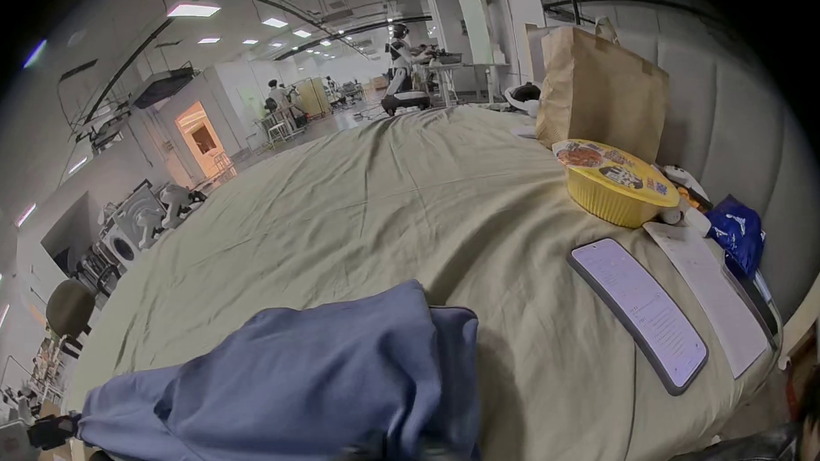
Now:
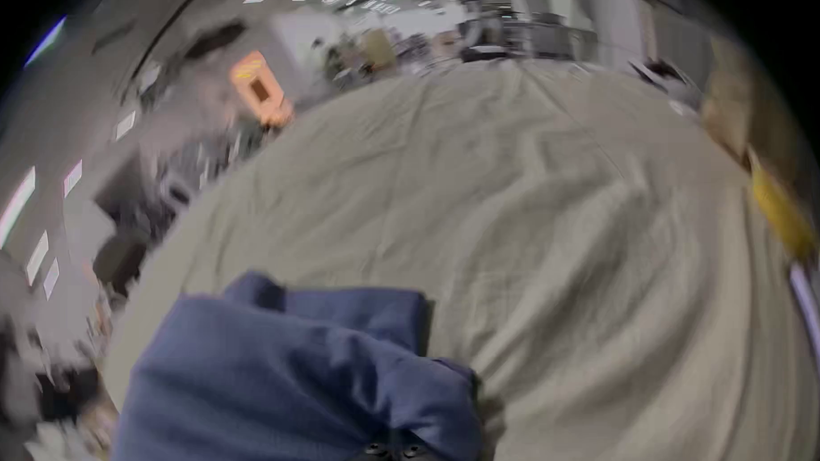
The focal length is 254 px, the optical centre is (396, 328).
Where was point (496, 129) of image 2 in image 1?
[288, 248]
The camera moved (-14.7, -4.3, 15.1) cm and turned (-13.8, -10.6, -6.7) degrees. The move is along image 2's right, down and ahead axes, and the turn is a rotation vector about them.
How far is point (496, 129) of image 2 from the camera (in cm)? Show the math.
Match in image 1: (288, 248)
Lens distortion: too large to triangulate
Estimated depth ≈ 14.5 cm
